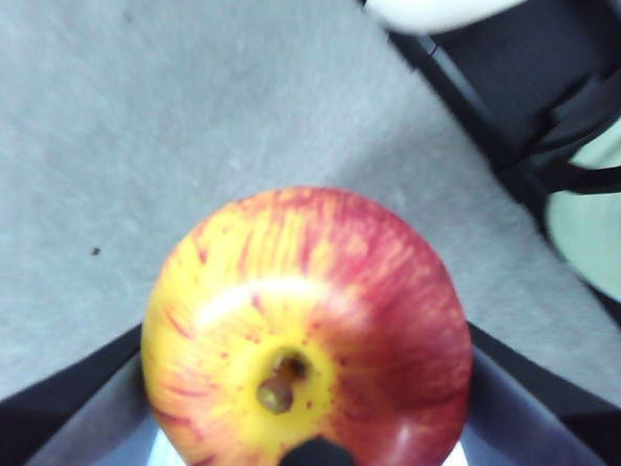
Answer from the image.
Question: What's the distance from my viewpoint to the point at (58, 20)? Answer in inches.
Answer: 9.2 inches.

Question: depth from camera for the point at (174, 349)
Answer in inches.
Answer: 3.4 inches.

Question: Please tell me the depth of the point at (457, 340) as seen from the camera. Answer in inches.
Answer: 3.5 inches.

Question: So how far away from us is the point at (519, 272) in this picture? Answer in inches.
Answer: 10.6 inches.

